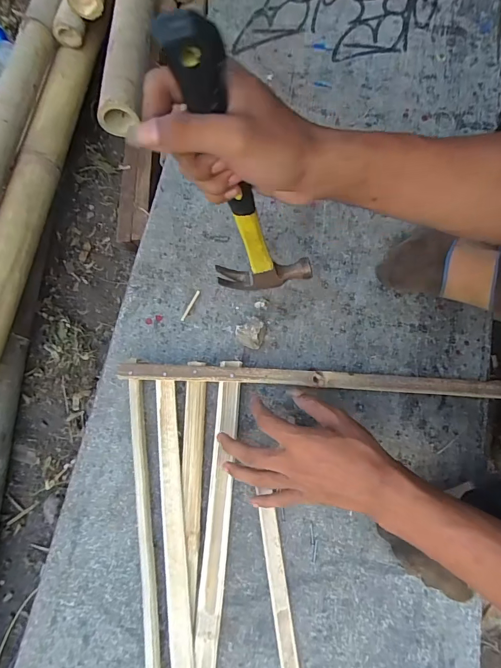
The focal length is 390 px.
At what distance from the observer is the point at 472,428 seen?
44.3 cm

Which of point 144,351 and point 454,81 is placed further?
point 454,81

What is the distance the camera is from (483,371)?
46.1cm

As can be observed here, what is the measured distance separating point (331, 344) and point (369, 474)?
0.179 m

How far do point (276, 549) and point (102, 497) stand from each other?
0.194 meters

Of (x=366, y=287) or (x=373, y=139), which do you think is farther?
(x=366, y=287)

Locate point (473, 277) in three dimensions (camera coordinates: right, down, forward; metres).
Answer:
(0.248, -0.063, 0.431)

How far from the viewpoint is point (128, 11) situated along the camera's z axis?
673 mm

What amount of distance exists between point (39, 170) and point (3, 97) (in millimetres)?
120

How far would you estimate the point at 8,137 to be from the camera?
2.114ft

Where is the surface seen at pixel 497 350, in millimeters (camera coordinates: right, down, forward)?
(469, 32, 736)

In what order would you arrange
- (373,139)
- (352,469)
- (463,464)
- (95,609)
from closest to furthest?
(373,139)
(352,469)
(95,609)
(463,464)

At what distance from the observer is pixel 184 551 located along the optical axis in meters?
0.394

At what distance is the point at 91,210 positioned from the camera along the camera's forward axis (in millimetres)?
816

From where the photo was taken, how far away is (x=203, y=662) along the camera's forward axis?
36.8 centimetres

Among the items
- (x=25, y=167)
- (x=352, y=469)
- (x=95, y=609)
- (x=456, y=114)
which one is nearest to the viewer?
(x=352, y=469)

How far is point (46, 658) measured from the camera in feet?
1.248

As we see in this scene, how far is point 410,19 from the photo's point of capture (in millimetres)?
581

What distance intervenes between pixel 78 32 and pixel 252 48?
378mm

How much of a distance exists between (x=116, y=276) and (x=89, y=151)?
12.13 inches

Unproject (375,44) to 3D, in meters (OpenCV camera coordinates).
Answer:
(0.186, -0.429, 0.573)

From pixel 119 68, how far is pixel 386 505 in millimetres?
727
